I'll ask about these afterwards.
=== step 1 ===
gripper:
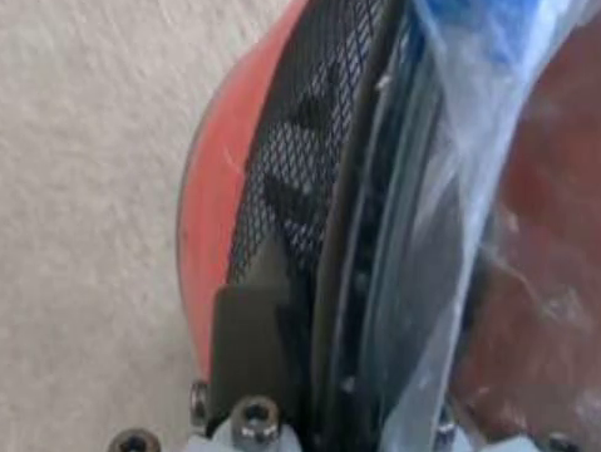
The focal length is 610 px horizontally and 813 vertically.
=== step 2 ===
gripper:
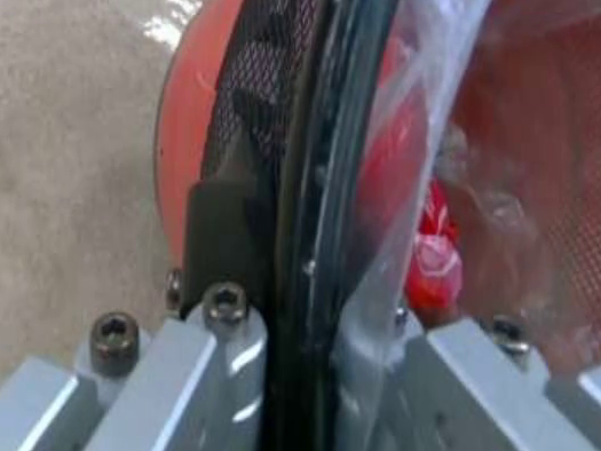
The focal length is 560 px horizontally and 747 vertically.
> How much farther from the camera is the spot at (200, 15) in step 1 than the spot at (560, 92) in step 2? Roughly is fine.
24 cm
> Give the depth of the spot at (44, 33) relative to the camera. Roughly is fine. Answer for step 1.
42 cm
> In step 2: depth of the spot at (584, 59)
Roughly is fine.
22 cm
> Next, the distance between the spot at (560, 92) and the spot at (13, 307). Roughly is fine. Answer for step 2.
35 cm
